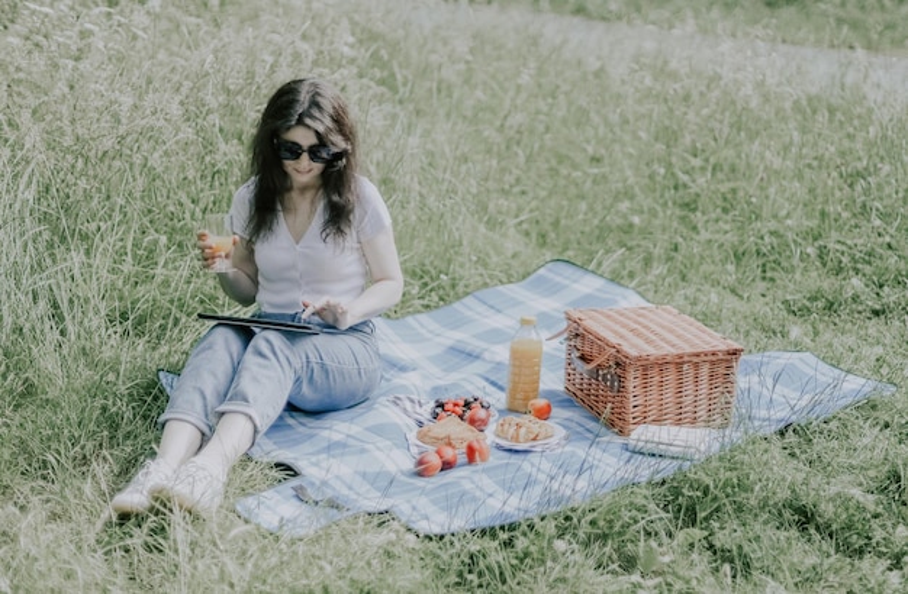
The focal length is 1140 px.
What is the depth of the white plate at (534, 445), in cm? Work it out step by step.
Opposite edges: (487, 437), (566, 432)
Actual span ≈ 28.4 cm
Apparent span = √((566 - 487)² + (437 - 432)²) = 79 px
Depth = focal length × actual span / apparent span = 1140 × 28.4 / 79 = 409.8 cm
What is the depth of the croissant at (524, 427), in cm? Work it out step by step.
Opposite edges: (494, 429), (554, 429)
Actual span ≈ 21.6 cm
Apparent span = 554 - 494 = 60 px
Depth = focal length × actual span / apparent span = 1140 × 21.6 / 60 = 410.4 cm
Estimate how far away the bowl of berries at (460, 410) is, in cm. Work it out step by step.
Opposite edges: (434, 403), (491, 416)
Actual span ≈ 22.3 cm
Apparent span = √((491 - 434)² + (416 - 403)²) = 58 px
Depth = focal length × actual span / apparent span = 1140 × 22.3 / 58 = 438.3 cm
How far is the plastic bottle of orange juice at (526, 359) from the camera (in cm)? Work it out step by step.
Opposite edges: (527, 316), (522, 413)
Actual span ≈ 38.1 cm
Apparent span = √((527 - 522)² + (413 - 316)²) = 97 px
Depth = focal length × actual span / apparent span = 1140 × 38.1 / 97 = 447.8 cm
